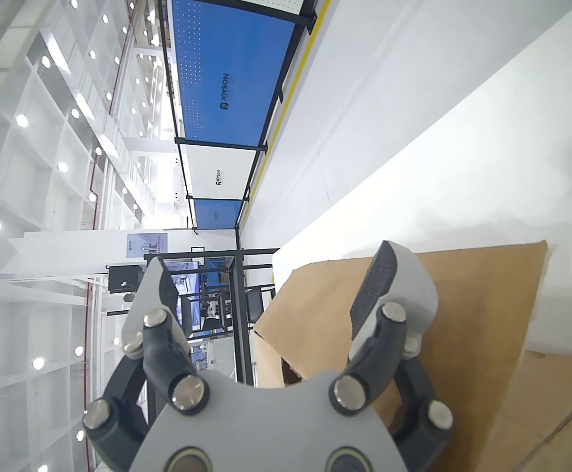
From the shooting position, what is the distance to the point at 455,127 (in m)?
0.182

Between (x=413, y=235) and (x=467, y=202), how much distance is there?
65 millimetres

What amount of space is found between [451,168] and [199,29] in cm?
226.5

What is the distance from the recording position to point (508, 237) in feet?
0.508

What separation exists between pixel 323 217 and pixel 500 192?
0.299 m

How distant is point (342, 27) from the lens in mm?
1323

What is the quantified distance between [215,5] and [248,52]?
42.5 centimetres

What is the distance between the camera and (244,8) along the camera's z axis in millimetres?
1500

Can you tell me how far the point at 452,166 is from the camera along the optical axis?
0.620 ft

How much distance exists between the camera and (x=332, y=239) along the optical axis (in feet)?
1.350

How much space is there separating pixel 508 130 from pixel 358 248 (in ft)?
0.719

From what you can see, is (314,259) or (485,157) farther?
(314,259)

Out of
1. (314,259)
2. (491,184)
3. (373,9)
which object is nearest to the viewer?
(491,184)

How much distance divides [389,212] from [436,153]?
8.5 centimetres

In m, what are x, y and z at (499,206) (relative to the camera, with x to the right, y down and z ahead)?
(0.169, -0.024, 0.159)

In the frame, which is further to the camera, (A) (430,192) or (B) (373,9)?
(B) (373,9)

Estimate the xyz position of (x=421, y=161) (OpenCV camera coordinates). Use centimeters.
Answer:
(14.4, -7.8, 21.7)

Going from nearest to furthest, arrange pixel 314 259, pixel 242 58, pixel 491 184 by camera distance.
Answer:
pixel 491 184
pixel 314 259
pixel 242 58

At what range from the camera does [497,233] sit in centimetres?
16.2

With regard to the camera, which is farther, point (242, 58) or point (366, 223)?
point (242, 58)

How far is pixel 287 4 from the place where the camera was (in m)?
1.510

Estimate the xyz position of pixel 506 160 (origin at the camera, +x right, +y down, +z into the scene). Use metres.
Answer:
(0.169, -0.058, 0.150)

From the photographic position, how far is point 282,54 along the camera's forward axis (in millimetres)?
1870
